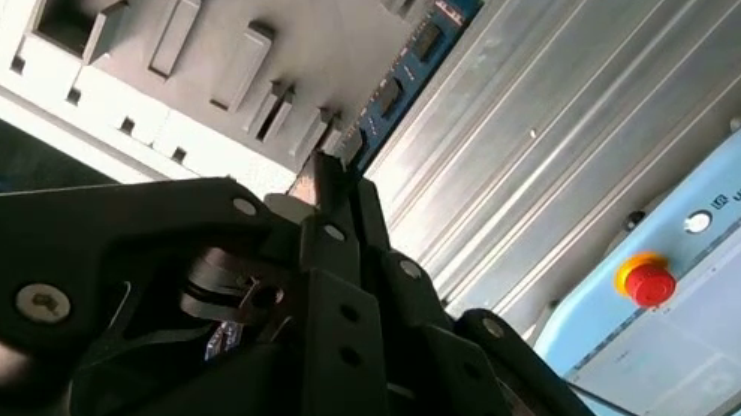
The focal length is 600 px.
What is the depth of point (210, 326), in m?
0.117
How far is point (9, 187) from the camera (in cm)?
134.3
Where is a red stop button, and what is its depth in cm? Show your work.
Location: (650, 283)
Endpoints: (633, 268), (665, 300)
Size in pixels = √((665 − 633)² + (300 − 268)²) = 45 px
True size ≈ 2.9 cm
Distance from the camera = focal length × true size ÷ size in pixels = 600 × 2.9 ÷ 45 = 38.7 cm
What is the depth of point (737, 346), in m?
0.453
